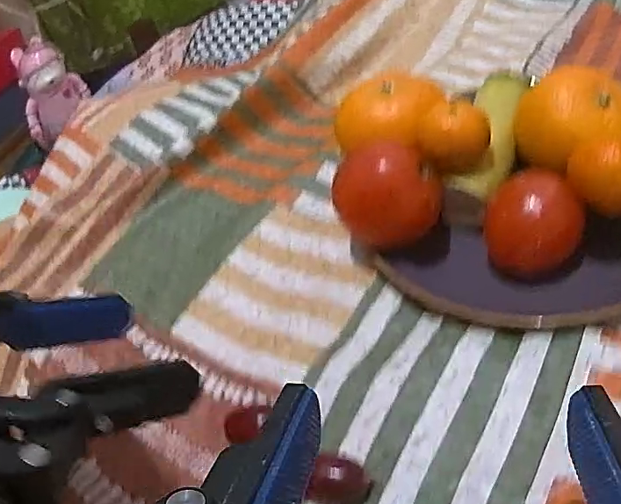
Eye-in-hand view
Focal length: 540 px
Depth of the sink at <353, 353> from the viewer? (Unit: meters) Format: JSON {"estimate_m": null}
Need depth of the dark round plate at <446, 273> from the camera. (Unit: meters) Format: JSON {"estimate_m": 0.240}
